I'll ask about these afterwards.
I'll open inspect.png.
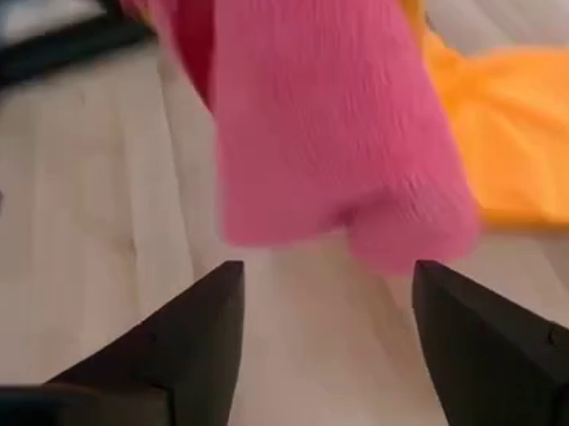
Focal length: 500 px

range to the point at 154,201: 18 inches
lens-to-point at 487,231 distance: 15 inches
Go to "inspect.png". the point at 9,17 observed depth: 26 inches
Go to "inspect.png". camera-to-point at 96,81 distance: 22 inches
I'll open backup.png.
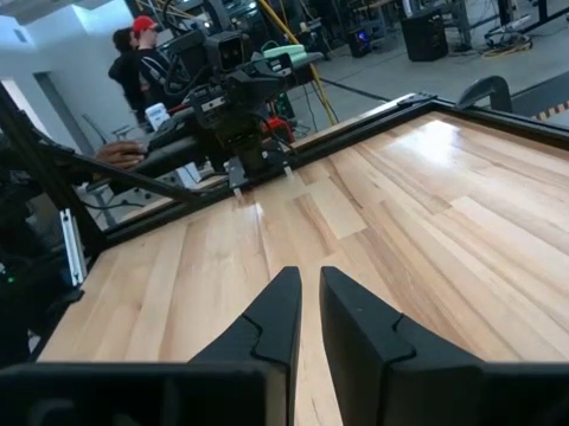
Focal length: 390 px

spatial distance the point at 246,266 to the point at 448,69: 169 inches
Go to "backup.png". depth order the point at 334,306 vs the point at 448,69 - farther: The point at 448,69
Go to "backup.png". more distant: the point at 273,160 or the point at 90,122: The point at 90,122
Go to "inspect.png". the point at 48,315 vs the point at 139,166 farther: The point at 139,166
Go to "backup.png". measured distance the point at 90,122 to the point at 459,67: 169 inches
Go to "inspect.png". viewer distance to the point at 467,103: 17 inches
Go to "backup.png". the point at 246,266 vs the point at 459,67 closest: The point at 246,266
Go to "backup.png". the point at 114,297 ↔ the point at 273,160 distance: 16 inches
